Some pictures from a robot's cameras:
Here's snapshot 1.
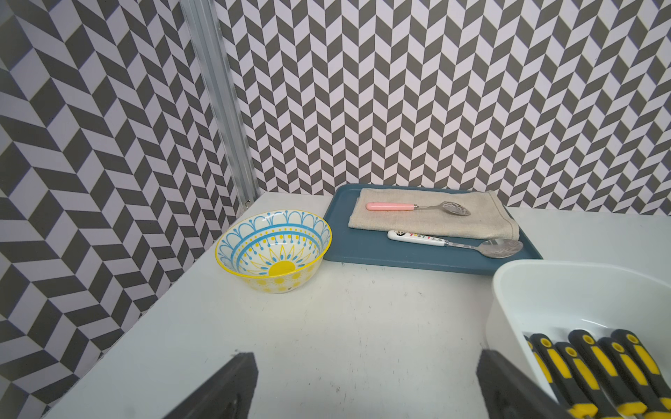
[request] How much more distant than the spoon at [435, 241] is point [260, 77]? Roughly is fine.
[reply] approximately 8 cm
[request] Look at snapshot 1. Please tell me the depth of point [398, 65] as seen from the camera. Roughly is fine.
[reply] approximately 39 cm
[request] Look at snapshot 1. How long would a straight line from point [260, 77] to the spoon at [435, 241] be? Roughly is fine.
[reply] approximately 39 cm
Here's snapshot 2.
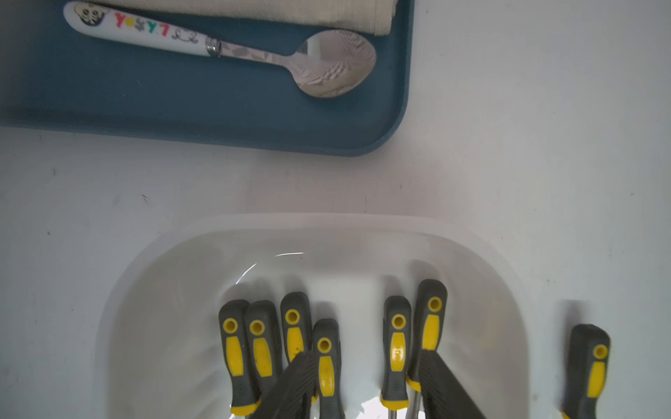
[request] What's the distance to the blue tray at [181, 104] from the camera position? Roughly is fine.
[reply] approximately 15 cm
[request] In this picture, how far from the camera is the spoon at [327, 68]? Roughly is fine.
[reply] approximately 15 cm
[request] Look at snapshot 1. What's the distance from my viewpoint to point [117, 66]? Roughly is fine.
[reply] approximately 27 cm
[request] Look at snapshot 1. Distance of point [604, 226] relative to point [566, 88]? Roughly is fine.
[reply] approximately 23 cm
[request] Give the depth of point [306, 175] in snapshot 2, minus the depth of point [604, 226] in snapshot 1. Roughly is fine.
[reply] -25 cm
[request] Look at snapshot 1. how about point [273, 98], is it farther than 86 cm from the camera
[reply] no
